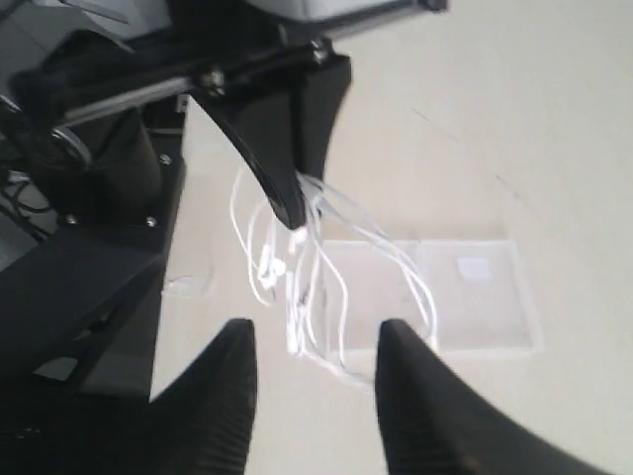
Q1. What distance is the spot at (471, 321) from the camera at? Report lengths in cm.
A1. Estimated at 44.1 centimeters.

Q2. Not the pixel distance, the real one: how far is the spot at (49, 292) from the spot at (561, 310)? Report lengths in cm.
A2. About 46.8 centimeters, straight-line.

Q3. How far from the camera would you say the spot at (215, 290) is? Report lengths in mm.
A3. It's about 452 millimeters away.

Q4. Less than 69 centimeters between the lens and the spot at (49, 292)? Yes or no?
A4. yes

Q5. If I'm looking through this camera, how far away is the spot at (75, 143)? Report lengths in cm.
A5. Around 33.6 centimeters.

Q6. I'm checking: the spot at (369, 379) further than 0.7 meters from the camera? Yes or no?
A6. no

